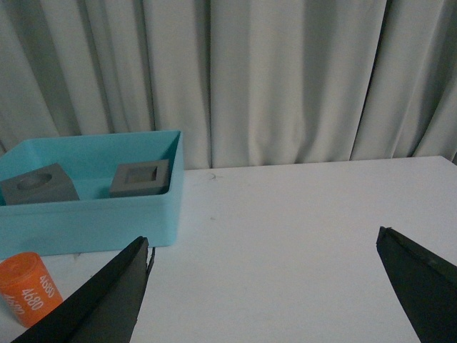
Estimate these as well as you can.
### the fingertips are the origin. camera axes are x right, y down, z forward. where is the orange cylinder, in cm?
(-22.5, 10.4, 20.7)

